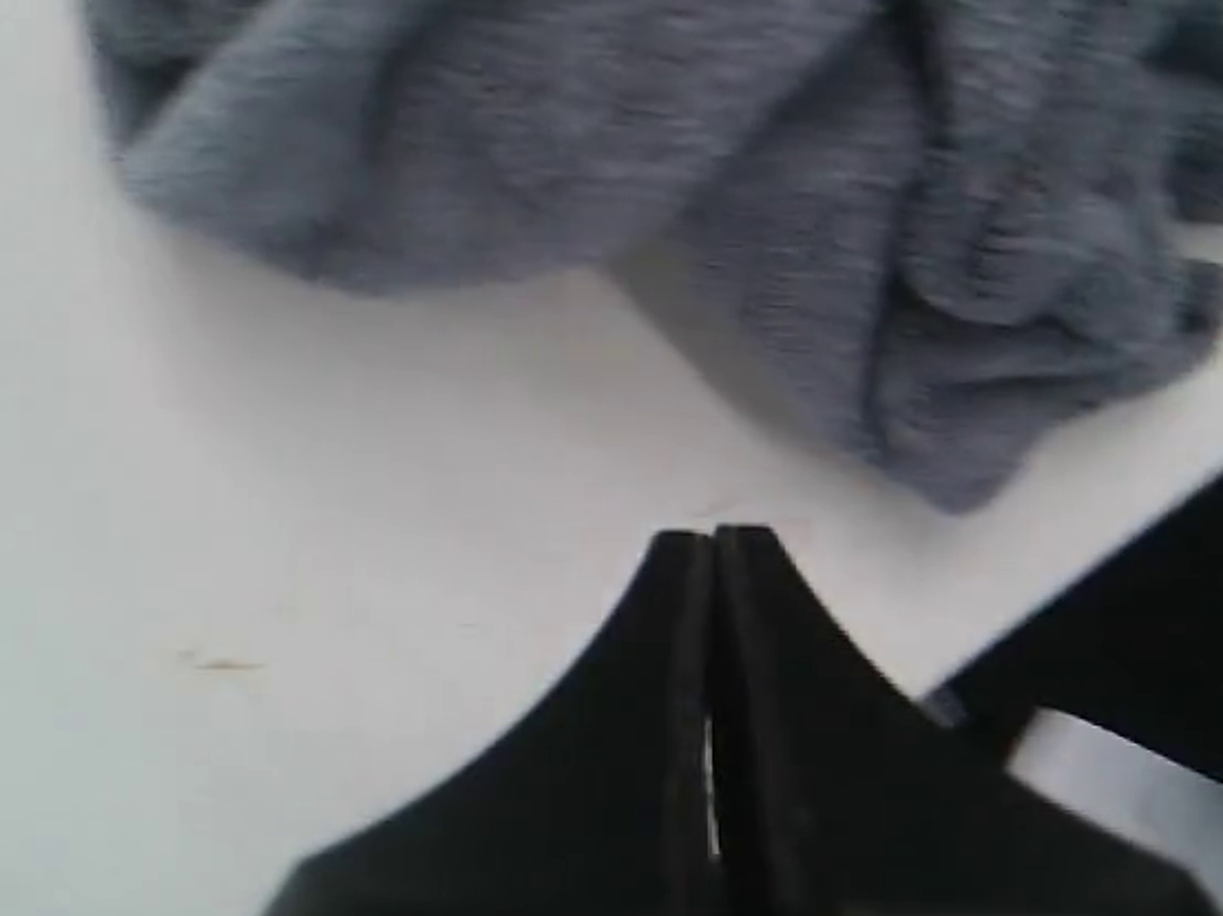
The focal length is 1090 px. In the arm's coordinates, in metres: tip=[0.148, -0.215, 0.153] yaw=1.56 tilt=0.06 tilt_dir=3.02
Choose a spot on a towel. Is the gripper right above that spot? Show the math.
Towel: at (921, 118)
Where the gripper would land: (706, 294)
Offset right in the image ~ 0.035 m
Offset up in the image ~ 0.050 m
Image right, in the arm's axes = (cos(yaw), sin(yaw)) = (cos(1.56), sin(1.56)) = (0.011, 1.000)
Image up, in the arm's axes = (-sin(yaw), cos(yaw)) = (-1.000, 0.011)
Move = offset right * image right + offset up * image up = 0.035 * (0.011, 1.000) + 0.050 * (-1.000, 0.011) = (-0.050, 0.036) m
New position = tip + move = (0.148, -0.215) + (-0.050, 0.036) = (0.098, -0.179) m
Distance to move = sqrt((-0.050)**2 + 0.036**2) = 0.062 m
Lined up (within 0.02 m)? 0.062 >= 0.02, so no
